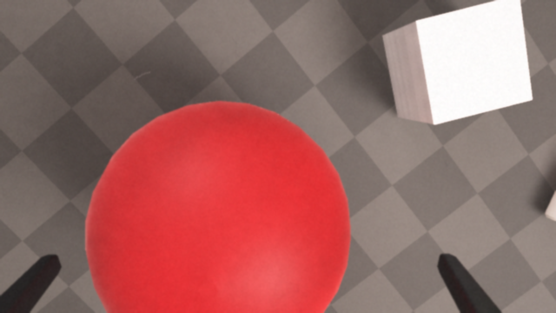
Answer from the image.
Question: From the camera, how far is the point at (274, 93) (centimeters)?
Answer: Approximately 14.6 centimeters.

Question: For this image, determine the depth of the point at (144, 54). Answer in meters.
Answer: Approximately 0.142 meters.

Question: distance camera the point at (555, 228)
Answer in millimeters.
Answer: Approximately 162 millimeters.

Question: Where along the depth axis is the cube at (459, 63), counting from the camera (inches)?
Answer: Approximately 4.6 inches.

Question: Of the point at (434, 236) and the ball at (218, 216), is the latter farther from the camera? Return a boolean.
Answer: False

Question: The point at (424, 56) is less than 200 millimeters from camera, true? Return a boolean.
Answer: True

